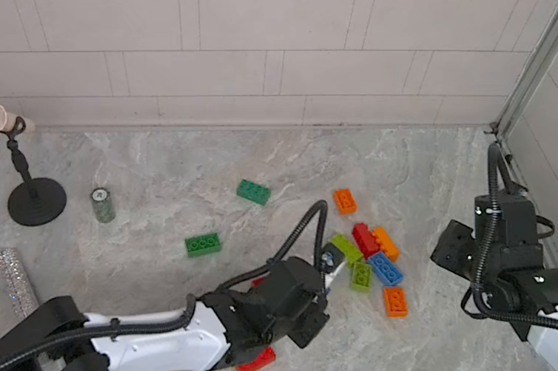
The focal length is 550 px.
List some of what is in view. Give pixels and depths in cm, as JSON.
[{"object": "black microphone stand", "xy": [38, 202], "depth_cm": 106.6}, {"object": "dark green lego brick", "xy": [246, 189], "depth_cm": 108.7}, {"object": "red lego brick", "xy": [370, 246], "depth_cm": 98.8}, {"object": "small orange lego brick", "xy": [345, 205], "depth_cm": 106.3}, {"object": "green camouflage can", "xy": [101, 198], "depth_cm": 100.8}]
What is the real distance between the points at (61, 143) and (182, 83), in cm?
29.4
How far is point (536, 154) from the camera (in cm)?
112.7
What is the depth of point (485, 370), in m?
0.875
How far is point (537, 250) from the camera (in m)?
0.615
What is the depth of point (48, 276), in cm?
97.2
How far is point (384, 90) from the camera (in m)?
1.177
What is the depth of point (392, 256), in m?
0.983
